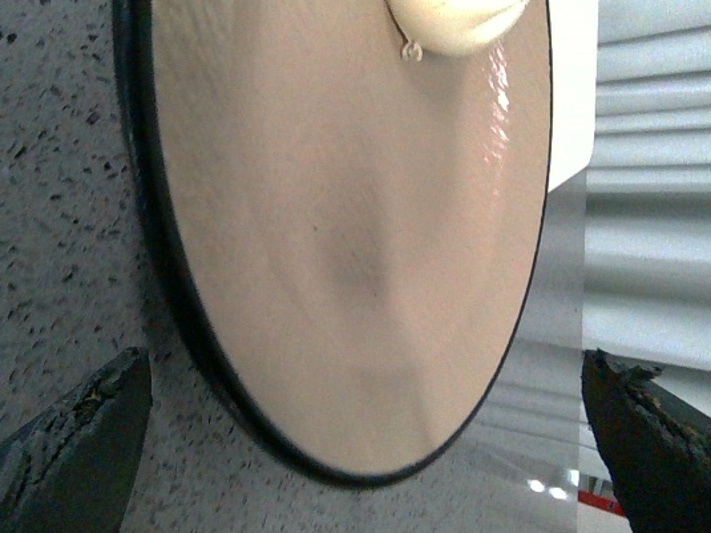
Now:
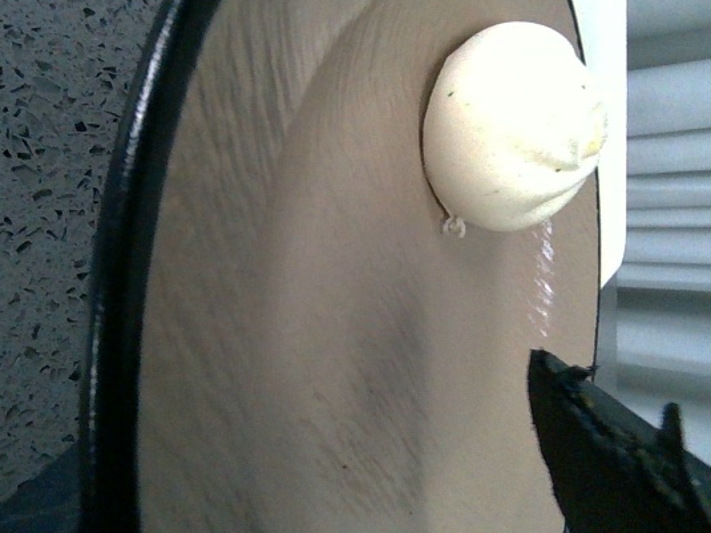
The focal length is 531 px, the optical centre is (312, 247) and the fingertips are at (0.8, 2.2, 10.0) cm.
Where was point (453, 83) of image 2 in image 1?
out of view
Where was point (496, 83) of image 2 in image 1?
out of view
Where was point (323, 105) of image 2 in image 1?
out of view
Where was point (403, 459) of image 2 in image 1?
[367, 245]
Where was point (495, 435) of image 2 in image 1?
[451, 246]
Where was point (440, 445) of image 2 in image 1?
[401, 247]
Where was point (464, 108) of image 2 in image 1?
out of view
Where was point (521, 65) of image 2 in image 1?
out of view
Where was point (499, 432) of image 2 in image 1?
[455, 244]
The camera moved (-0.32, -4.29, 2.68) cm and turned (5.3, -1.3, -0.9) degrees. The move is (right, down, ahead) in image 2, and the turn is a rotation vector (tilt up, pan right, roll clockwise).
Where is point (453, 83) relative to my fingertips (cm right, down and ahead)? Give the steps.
Match in image 1: out of view, so can't triangulate
Estimated depth: about 13.3 cm
Right of the camera = (x - centre x) * depth / focal length = (453 - 312) * 13.3 / 531 = 3.5 cm
Down from the camera = (y - centre y) * depth / focal length = (83 - 247) * 13.3 / 531 = -4.1 cm
Offset = (right, down, depth) - fingertips = (3.5, -4.1, 13.3) - (0.8, 2.2, 10.0) = (2.7, -6.3, 3.3) cm
Between the fingers? no
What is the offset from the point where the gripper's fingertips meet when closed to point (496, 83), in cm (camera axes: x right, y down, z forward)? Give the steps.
Match in image 1: out of view, so can't triangulate
Estimated depth: about 12.9 cm
Right of the camera = (x - centre x) * depth / focal length = (496 - 312) * 12.9 / 531 = 4.5 cm
Down from the camera = (y - centre y) * depth / focal length = (83 - 247) * 12.9 / 531 = -4.0 cm
Offset = (right, down, depth) - fingertips = (4.5, -4.0, 12.9) - (0.8, 2.2, 10.0) = (3.7, -6.2, 2.9) cm
Between the fingers? no
